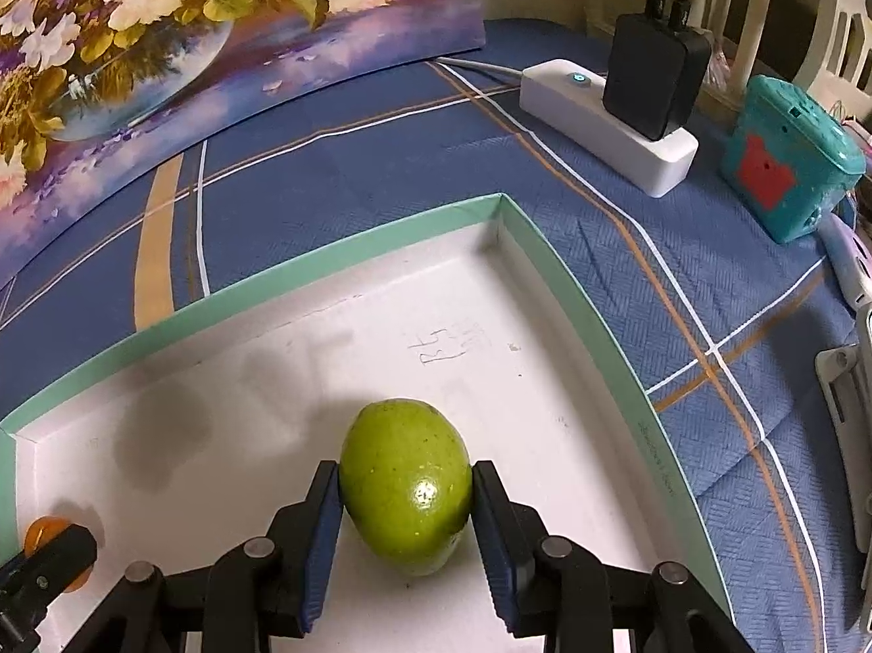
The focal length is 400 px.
[request] Hey, how wide's the green mango (centimeters)? Number only.
[reply] 3.6
[request] Estimate depth: the green mango. Give it in centimeters. Number only.
[reply] 10.0
